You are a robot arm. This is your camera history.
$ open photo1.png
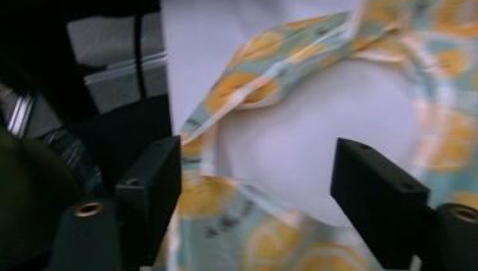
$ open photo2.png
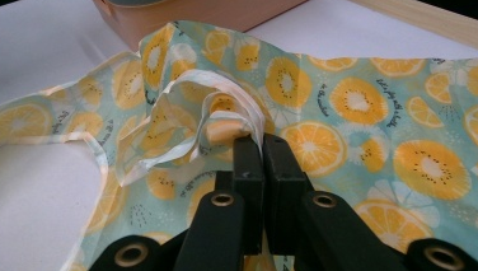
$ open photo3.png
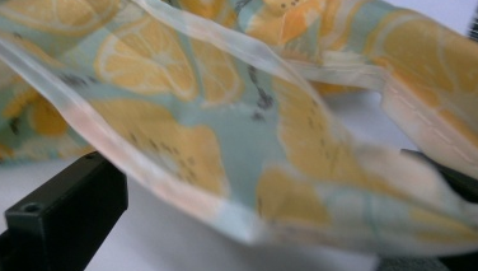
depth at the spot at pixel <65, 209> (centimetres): 6.1
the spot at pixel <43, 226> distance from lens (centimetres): 5.5
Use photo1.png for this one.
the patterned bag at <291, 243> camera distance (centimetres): 9.9
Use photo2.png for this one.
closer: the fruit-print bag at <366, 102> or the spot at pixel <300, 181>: spot at pixel <300, 181>
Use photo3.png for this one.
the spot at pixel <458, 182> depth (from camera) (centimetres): 7.0
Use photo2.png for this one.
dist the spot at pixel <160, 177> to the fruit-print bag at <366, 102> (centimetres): 17.8
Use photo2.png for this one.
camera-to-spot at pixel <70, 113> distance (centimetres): 24.5
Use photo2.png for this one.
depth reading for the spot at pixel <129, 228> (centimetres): 18.2
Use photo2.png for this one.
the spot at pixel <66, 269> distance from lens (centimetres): 17.1
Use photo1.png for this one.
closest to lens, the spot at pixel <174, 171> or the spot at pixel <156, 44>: spot at pixel <174, 171>
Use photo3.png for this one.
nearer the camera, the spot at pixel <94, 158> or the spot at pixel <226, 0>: spot at pixel <94, 158>
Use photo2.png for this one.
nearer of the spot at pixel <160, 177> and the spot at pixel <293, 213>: spot at pixel <293, 213>
